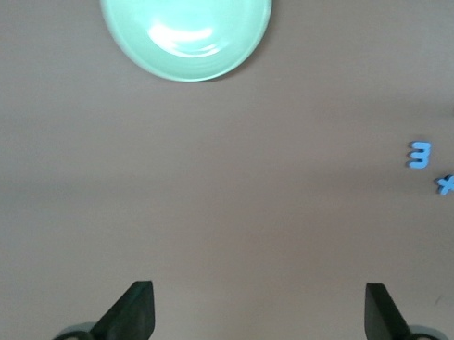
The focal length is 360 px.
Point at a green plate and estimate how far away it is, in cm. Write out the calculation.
Pixel: (187, 3)
Edges: (103, 11), (270, 11)
Size in the image = 270 − 103 = 167 px
Actual size ≈ 20.3 cm
Distance from the camera = focal length × actual size ÷ size in the image = 360 × 20.3 ÷ 167 = 43.8 cm
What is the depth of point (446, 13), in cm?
45.5
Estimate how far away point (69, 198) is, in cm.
51.2
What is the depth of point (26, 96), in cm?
47.7
